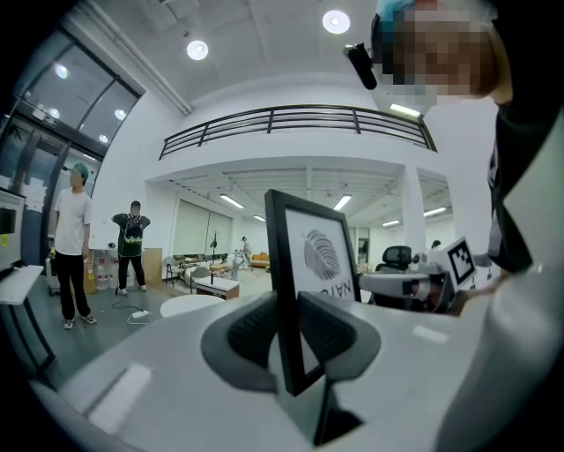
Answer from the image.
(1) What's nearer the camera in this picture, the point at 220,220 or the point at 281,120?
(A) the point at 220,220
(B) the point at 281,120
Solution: B
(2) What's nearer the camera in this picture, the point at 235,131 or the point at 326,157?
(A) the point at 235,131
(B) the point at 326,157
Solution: B
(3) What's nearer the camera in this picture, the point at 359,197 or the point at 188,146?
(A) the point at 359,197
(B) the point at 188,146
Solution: B
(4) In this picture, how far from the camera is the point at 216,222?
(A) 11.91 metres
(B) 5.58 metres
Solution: B
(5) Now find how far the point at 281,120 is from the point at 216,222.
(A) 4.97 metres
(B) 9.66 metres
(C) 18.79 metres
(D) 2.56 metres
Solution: A
